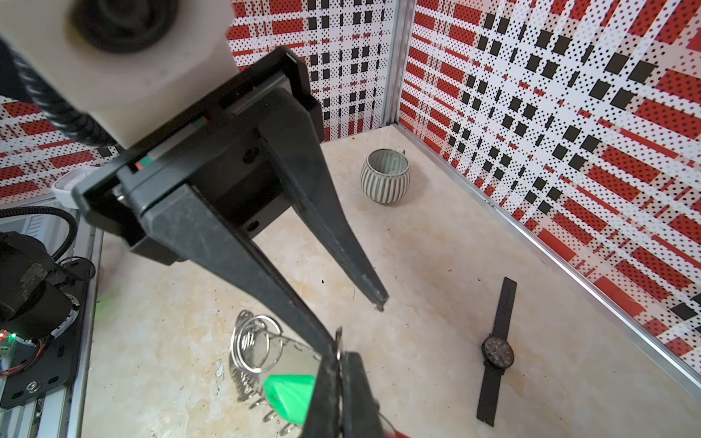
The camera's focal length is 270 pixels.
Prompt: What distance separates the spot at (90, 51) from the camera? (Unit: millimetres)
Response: Maybe 48 millimetres.

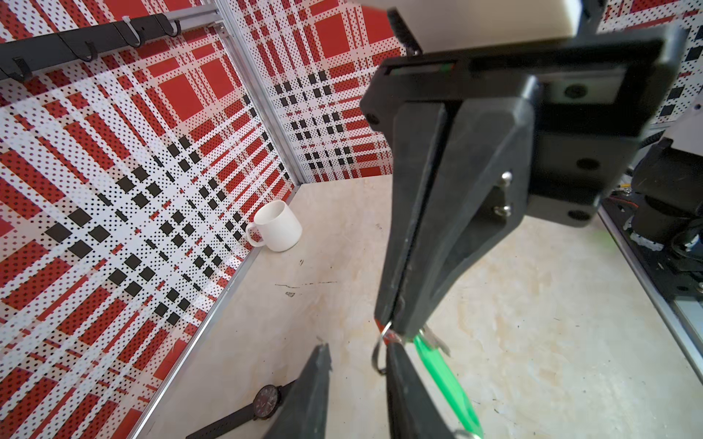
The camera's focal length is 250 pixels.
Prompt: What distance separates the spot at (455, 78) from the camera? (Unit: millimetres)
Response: Maybe 92 millimetres.

